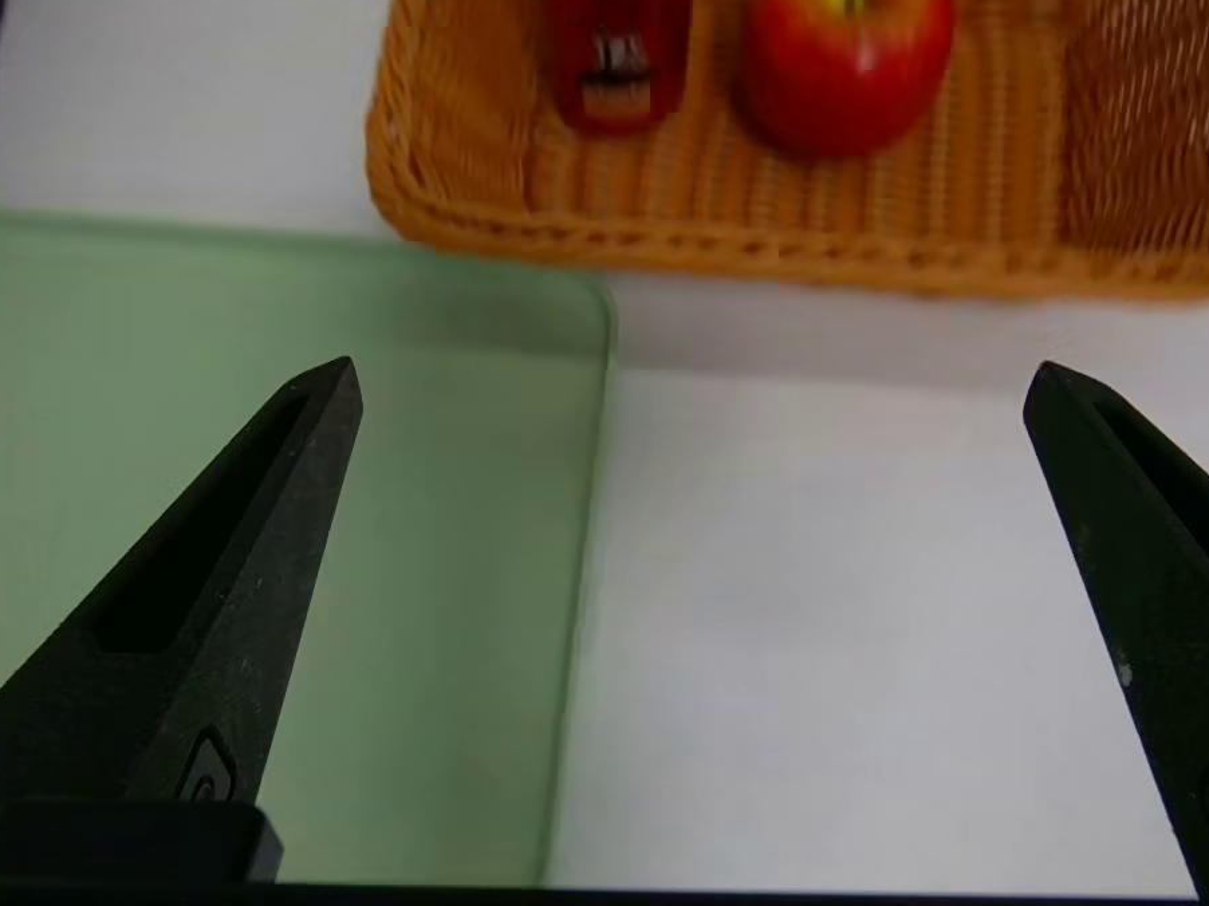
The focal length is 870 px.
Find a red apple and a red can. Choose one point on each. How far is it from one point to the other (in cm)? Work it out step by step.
Red apple: at (846, 56), depth ≈ 30.2 cm
Red can: at (615, 23), depth ≈ 29.7 cm
Difference in the image plane ≈ 8.1 cm
Depth difference = 30.2 - 29.7 = 0.5 cm
Total distance = sqrt(difference in the image plane^2 + depth difference^2) = sqrt(8.1^2 + 0.5^2) = 8.1 cm
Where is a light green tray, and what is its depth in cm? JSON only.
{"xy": [150, 342], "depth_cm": 37.3}
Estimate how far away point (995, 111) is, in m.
0.366
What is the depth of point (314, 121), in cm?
40.2
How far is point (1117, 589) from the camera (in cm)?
9.6
